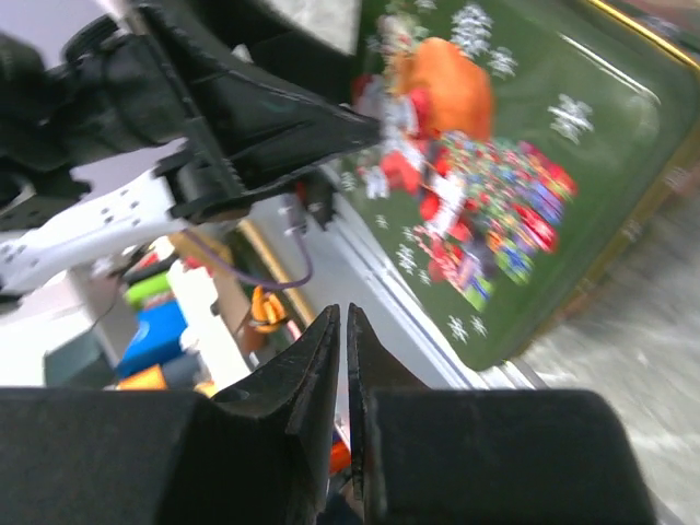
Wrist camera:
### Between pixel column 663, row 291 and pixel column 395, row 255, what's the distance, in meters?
0.141 metres

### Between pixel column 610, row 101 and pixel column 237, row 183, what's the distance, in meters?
0.171 metres

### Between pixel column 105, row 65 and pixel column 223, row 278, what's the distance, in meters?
0.873 metres

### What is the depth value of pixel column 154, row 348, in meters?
2.459 metres

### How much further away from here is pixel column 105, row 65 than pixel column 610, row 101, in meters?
0.099 metres

